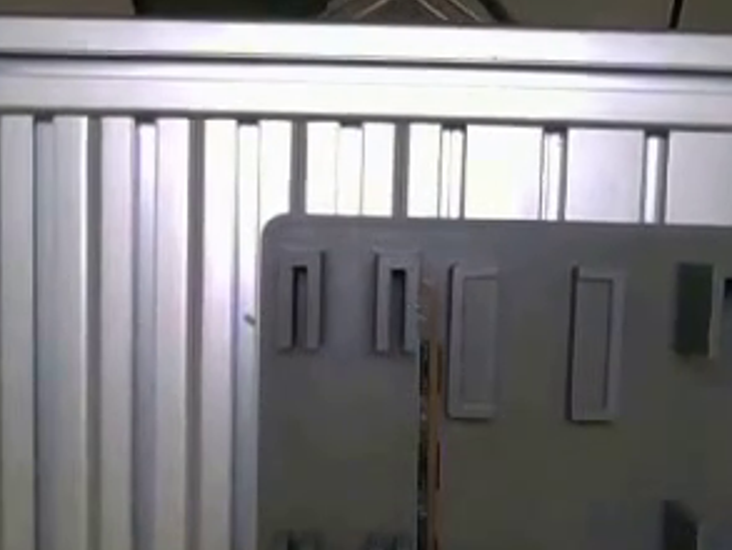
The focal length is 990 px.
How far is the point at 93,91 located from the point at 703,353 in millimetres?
248

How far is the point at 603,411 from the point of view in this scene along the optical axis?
14.71 inches

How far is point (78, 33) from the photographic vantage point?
38.3cm

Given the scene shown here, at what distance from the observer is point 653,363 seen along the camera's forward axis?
15.07 inches

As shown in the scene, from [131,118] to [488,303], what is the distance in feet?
0.509

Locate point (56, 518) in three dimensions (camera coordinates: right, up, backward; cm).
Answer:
(-12.5, -9.8, -38.9)

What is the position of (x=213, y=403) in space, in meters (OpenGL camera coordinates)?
(-0.060, -0.051, -0.388)

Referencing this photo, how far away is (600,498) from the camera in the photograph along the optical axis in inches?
15.11

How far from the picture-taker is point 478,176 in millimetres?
388

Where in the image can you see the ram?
[428, 441]

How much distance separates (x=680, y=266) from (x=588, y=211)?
4.1cm

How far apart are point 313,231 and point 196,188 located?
51mm

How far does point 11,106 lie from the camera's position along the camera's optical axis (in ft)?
1.266

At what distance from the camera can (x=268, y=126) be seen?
38.7cm

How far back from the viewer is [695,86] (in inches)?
15.39

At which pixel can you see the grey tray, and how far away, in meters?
(520, 468), 0.383 meters
